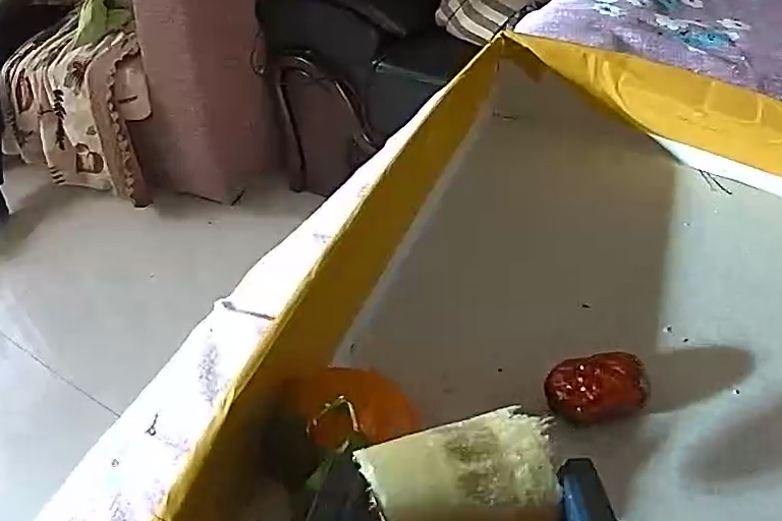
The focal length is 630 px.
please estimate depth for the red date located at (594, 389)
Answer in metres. 0.172 m.
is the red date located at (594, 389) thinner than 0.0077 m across No.
